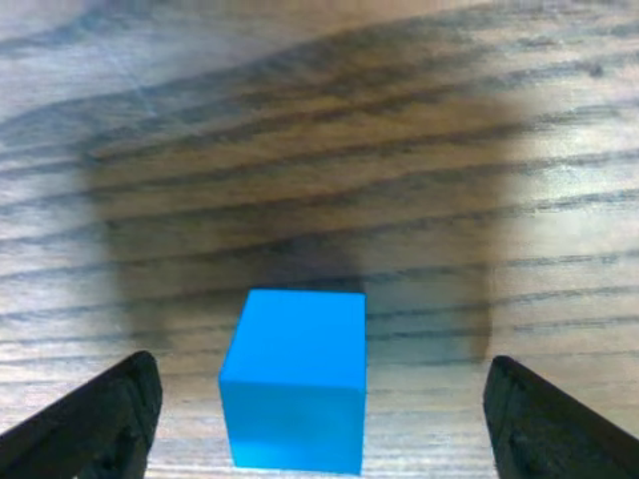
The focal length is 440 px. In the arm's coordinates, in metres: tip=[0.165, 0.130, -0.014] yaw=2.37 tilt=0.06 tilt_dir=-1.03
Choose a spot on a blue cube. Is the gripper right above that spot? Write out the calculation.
Blue cube: pixel (297, 379)
Spot straight below the gripper: (321, 377)
Offset right in the image ≈ -0.004 m
Offset up in the image ≈ 0.017 m
Image right, in the arm's axes = (cos(yaw), sin(yaw)) = (cos(2.37), sin(2.37)) = (-0.717, 0.697)
Image up, in the arm's axes = (-sin(yaw), cos(yaw)) = (-0.697, -0.717)
Move = offset right * image right + offset up * image up = -0.004 * (-0.717, 0.697) + 0.017 * (-0.697, -0.717) = (-0.009, -0.015) m
New position = tip + move = (0.165, 0.130) + (-0.009, -0.015) = (0.156, 0.115) m
Length of the move = sqrt((-0.009)^2 + (-0.015)^2) = 0.017 m
Lined up (within 0.02 m)? 0.017 < 0.02, so yes
